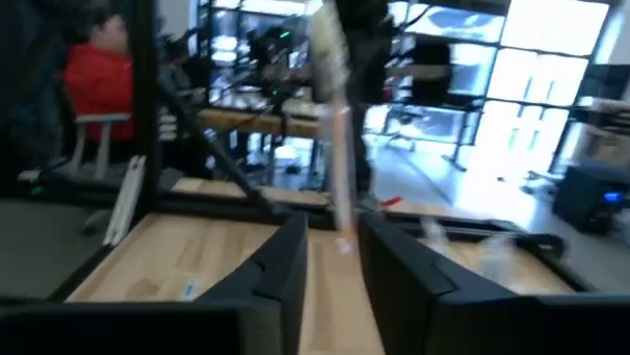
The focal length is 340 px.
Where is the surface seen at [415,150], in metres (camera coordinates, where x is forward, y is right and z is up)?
(4.469, 1.313, 0.356)

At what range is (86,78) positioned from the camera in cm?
160.3

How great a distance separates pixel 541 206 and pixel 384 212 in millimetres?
3172

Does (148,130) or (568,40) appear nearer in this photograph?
(148,130)

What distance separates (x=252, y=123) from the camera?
5.126 feet

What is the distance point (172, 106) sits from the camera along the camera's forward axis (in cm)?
55.3

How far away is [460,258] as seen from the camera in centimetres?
60.2

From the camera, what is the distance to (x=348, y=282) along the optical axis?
0.495 metres

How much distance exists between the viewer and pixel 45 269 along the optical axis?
1.419ft

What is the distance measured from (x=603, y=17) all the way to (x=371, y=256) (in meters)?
5.665

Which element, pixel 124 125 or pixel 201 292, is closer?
pixel 201 292

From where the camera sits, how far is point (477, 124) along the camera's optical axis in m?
4.466

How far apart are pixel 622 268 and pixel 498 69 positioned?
2.884 m

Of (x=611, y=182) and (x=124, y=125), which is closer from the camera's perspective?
(x=124, y=125)

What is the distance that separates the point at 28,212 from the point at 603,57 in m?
5.673

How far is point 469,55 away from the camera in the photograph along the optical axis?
430.5 cm

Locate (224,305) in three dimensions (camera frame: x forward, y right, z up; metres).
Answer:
(0.035, -0.009, -0.013)
